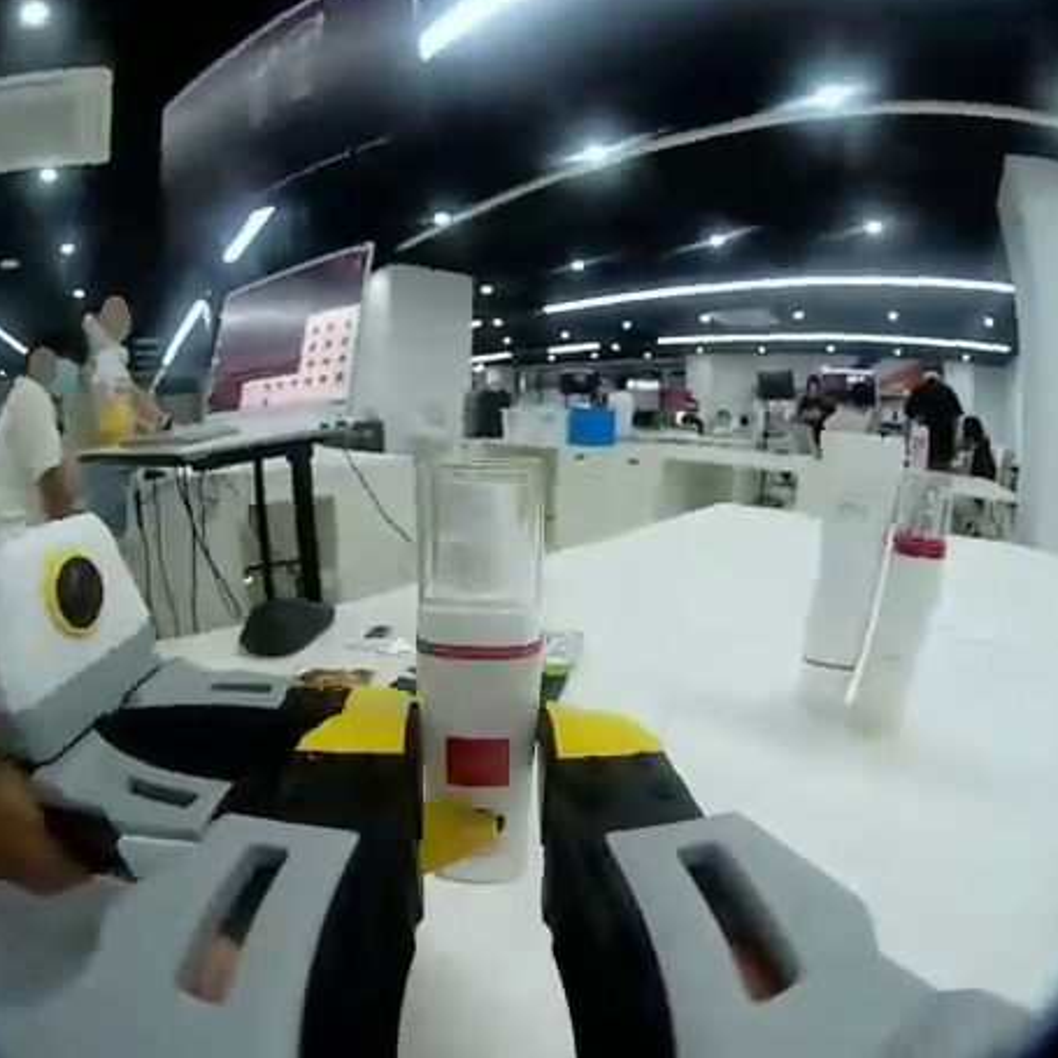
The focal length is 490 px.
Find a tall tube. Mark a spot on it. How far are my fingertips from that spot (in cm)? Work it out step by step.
Where the fingertips would meet: pixel (522, 694), depth ≈ 12.8 cm
Tall tube: pixel (480, 517), depth ≈ 10.7 cm
Ahead = object depth − fingertip depth = 10.7 − 12.8 = -2.1 cm
Right of the fingertips ≈ -1.2 cm
Down from the fingertips ≈ -5.0 cm
Straight-line distance = √(ahead² + right² + down²) = √((-2.1)² + (-1.2)² + (-5.0)²) = 5.6 cm
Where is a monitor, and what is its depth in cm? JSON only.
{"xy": [289, 329], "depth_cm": 64.9}
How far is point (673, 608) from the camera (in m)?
0.490
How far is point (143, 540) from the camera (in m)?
1.398
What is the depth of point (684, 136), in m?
2.148
